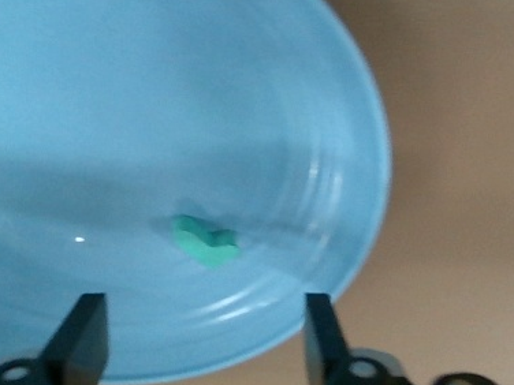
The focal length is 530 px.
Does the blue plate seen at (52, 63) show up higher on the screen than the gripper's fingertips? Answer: yes
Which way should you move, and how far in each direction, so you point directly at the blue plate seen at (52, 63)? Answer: 4.9 cm left; 7.9 cm up
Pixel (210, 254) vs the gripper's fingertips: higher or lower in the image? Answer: higher
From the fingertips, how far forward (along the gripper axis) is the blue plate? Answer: 1.1 cm
